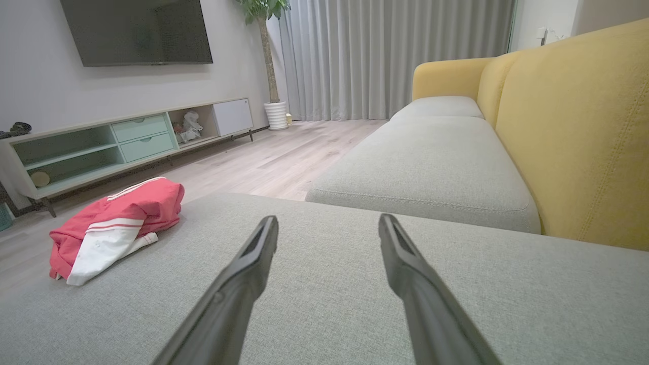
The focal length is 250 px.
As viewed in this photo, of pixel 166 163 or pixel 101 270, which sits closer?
pixel 101 270

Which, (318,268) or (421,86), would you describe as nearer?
(318,268)

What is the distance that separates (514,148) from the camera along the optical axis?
83.9cm

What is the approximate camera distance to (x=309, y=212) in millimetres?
487

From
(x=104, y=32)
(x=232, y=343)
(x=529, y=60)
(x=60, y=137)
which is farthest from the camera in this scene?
(x=104, y=32)

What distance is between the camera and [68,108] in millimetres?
1733

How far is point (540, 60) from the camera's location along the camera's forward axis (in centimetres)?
74.6

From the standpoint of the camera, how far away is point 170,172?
2.144 metres

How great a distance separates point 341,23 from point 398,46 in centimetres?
85.9

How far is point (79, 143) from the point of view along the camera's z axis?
172.1 centimetres

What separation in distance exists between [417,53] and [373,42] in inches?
23.89

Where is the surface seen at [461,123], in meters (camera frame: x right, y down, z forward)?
(0.647, -0.376, 1.171)

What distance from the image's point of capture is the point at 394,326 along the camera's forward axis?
23.5 cm

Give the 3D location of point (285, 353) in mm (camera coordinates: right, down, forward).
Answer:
(-36, 137, 226)

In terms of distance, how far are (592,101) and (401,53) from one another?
3.402 meters

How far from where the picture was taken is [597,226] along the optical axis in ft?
1.350

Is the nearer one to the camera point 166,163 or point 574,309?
point 574,309

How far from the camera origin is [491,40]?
282.6cm

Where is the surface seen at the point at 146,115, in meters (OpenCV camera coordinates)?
(-1.393, -0.680, 1.917)

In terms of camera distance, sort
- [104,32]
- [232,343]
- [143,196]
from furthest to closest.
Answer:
[104,32] → [143,196] → [232,343]

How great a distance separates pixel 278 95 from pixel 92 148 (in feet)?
8.548

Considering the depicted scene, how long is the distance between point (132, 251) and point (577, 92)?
871 millimetres

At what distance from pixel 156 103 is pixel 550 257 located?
2.930 meters
